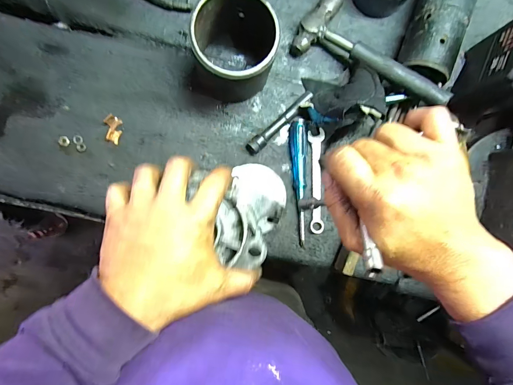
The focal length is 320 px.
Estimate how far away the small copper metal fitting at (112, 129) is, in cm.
48.5
